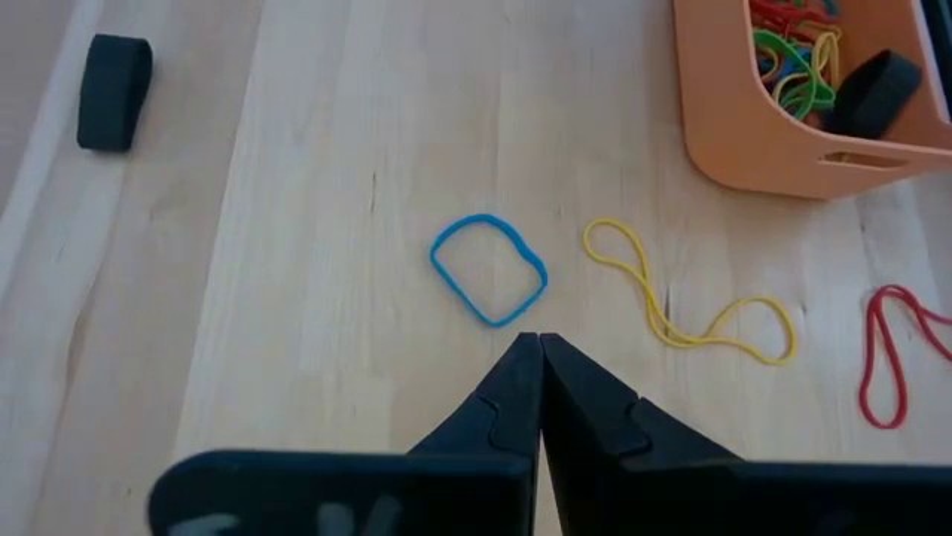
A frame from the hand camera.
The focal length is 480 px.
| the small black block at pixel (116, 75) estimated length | 2 in |
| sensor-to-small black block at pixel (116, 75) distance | 9 in |
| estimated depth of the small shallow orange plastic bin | 9 in |
